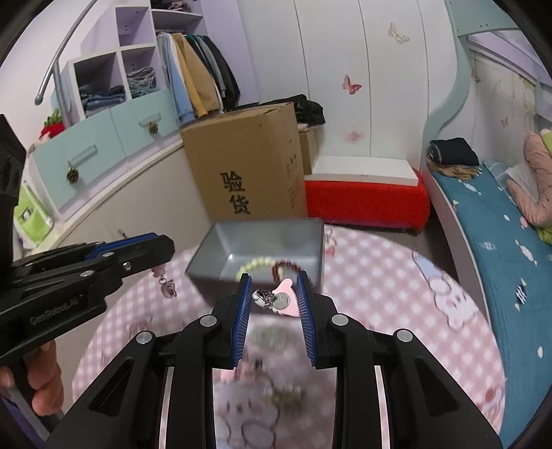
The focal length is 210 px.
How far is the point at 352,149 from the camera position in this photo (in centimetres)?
131.9

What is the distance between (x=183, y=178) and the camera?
3.009 feet

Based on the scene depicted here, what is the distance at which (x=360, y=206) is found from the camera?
117.4cm

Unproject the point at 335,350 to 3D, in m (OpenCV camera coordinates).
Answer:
(0.023, 0.043, 0.065)

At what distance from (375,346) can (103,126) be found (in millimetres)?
959

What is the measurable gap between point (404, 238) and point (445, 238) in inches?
12.97

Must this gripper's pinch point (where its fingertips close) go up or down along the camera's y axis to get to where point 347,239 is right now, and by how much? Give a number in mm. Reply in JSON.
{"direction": "up", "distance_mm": 22}

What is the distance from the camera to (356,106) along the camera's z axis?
1118 millimetres

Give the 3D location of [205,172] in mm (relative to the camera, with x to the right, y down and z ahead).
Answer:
(-305, -262, 919)

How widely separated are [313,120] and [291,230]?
105.4 cm

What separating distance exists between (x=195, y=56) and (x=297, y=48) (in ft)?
2.06

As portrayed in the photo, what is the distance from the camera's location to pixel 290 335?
209mm

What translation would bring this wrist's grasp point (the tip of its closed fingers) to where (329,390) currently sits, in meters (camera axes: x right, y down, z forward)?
(0.052, 0.114, 0.023)

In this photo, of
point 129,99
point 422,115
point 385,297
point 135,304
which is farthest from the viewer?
point 422,115

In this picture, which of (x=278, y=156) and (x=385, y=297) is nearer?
(x=385, y=297)

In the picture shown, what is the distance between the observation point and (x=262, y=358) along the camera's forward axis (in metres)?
0.19

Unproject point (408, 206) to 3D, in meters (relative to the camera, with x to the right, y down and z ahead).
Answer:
(0.795, -0.135, 1.055)

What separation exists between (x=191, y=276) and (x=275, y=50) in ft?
4.75

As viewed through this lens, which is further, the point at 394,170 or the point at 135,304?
the point at 394,170

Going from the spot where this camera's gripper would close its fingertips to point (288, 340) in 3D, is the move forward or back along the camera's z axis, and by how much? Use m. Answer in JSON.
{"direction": "forward", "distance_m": 0.075}

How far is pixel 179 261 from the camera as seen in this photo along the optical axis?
13.14 inches

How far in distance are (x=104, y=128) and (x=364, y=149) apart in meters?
1.48

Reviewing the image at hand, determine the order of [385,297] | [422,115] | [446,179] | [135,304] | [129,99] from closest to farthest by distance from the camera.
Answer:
[385,297] < [135,304] < [129,99] < [446,179] < [422,115]

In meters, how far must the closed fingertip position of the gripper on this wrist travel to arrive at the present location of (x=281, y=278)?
0.13

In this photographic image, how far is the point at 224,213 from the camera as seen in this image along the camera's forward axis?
1.06 meters

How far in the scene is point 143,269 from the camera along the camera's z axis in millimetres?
109

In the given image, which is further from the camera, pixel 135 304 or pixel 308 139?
pixel 308 139
